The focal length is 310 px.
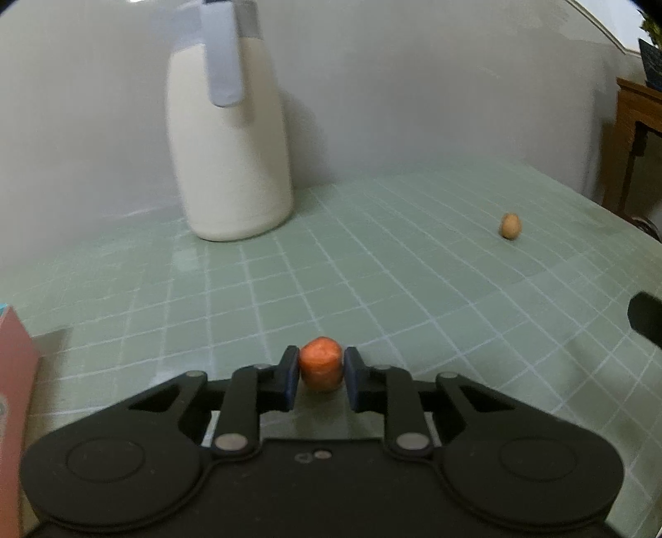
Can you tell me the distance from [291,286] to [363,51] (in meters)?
0.392

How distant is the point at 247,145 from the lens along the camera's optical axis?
10.61 inches

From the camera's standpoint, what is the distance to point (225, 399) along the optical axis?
0.256ft

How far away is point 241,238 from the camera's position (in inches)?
12.56

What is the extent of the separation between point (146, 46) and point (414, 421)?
1.619 feet

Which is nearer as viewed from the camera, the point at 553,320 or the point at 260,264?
the point at 553,320

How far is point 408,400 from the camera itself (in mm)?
80

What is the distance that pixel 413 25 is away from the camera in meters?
0.371

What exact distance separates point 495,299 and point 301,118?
36.4cm

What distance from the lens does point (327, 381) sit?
141 mm

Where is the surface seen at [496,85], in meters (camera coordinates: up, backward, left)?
(0.399, -0.469, -0.354)

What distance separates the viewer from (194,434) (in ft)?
0.243

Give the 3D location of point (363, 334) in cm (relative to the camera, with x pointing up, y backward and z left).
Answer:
(-3.6, -19.8, -2.5)

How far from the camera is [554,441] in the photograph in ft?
0.159

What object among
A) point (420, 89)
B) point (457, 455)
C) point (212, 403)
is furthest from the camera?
point (420, 89)

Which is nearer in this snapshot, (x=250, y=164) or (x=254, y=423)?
(x=254, y=423)

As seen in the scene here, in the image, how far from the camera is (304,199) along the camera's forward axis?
40.9cm

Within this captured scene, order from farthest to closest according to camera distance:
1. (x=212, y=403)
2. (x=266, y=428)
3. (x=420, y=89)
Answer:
1. (x=420, y=89)
2. (x=266, y=428)
3. (x=212, y=403)

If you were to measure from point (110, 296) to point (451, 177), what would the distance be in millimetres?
520

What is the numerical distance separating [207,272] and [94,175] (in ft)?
0.932

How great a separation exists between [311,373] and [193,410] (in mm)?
70

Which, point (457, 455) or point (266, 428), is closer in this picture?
point (457, 455)

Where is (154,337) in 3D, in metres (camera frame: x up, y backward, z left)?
(-0.043, -0.203, 0.128)
